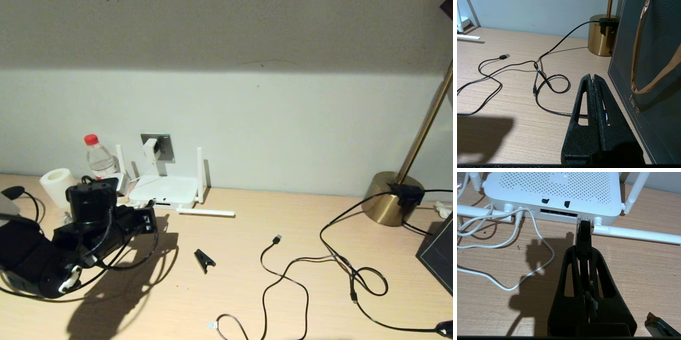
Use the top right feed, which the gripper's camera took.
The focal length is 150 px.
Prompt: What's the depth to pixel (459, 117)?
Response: Close to 33.9 cm.

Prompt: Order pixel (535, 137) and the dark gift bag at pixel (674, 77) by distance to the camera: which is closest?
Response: The closer one is the dark gift bag at pixel (674, 77).

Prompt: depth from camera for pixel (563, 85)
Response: That's 40.7 cm.

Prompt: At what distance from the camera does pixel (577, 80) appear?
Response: Around 42.3 cm.

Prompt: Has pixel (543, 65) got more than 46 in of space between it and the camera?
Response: No.

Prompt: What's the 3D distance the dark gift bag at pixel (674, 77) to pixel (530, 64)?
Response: ~38.8 cm

